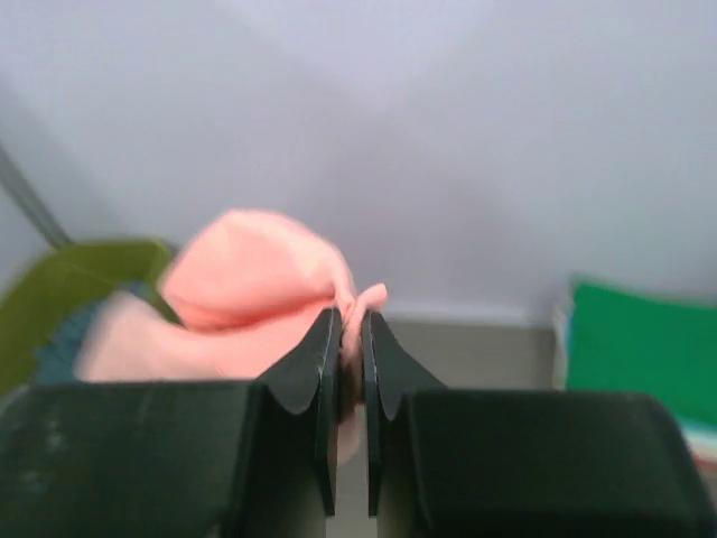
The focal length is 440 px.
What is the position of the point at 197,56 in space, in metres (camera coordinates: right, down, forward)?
(-0.209, -0.272, 0.560)

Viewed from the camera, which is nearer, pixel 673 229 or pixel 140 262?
pixel 673 229

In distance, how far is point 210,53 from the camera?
0.554 meters

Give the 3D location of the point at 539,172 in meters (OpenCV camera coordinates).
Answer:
(0.239, -0.128, 0.583)

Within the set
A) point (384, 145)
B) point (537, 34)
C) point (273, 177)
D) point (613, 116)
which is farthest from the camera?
point (273, 177)

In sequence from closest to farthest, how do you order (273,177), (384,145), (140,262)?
(384,145) < (273,177) < (140,262)

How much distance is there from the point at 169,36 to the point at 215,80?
0.072 meters

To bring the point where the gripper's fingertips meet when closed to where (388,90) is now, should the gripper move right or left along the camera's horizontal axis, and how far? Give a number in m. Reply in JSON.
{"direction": "right", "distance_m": 0.038}

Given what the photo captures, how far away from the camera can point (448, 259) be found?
719 millimetres

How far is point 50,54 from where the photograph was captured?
0.596 metres

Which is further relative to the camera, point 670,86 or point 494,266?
point 494,266

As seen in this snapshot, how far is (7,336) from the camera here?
727 millimetres

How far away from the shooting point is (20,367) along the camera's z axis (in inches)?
29.48

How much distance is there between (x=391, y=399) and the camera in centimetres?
7.3

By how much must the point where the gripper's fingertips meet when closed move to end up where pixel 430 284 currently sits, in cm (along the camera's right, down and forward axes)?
(12.5, 0.9, 61.6)

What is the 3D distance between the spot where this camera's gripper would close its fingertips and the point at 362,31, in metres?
0.458

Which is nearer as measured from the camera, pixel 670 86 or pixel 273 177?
pixel 670 86

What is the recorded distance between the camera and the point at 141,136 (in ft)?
2.172

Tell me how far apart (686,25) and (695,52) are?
3.2cm

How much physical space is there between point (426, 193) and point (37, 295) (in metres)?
0.709

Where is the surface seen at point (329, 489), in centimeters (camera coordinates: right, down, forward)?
(-0.7, 4.9, 9.7)

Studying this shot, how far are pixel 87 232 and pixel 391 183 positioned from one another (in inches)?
24.03

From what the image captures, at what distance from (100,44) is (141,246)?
36.1 centimetres

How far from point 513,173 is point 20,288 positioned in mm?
826

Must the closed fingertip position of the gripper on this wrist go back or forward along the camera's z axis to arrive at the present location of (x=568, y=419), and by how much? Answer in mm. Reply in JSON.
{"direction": "back", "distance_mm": 117}

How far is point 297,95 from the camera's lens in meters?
0.571

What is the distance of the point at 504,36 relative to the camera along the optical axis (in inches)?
18.83
